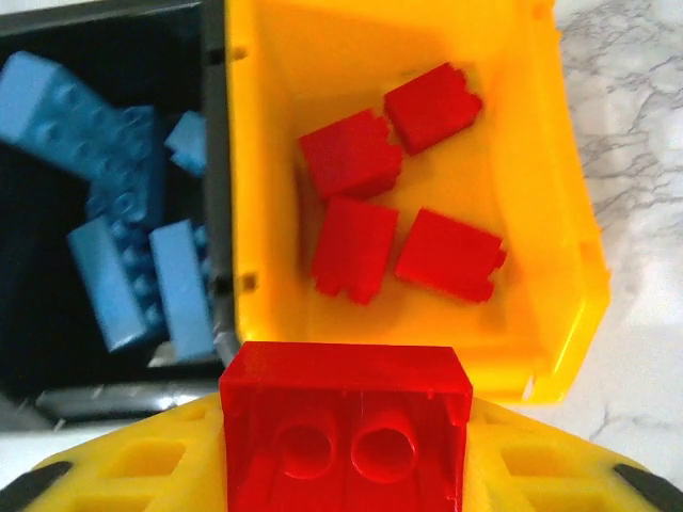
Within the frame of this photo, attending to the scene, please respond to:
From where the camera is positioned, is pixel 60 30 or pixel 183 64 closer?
pixel 60 30

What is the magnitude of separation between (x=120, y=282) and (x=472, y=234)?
16.5 cm

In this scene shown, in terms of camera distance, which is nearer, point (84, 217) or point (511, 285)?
point (511, 285)

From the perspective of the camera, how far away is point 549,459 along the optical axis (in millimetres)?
67

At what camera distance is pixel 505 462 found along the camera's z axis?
7.0 cm

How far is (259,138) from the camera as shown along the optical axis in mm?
156

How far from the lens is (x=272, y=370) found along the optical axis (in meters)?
0.08

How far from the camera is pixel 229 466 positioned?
0.224 ft

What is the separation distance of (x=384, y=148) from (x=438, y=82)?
5.1 centimetres

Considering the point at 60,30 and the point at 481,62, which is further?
the point at 481,62

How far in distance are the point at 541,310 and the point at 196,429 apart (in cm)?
13.7

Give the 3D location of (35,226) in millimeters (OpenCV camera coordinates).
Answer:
(-144, -16, 197)

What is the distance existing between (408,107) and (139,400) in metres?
0.19

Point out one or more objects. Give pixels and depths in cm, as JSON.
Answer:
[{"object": "yellow-orange bin", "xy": [535, 214], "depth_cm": 15.9}, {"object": "red brick", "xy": [347, 411], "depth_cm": 7.9}, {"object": "yellow bin", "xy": [565, 214], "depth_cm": 13.8}]

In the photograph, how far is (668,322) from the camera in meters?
0.20

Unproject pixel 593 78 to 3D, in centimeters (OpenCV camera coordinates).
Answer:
(13.5, -9.7, 22.2)

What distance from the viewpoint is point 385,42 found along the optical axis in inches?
7.65

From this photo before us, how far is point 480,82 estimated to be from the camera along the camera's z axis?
21.0 centimetres
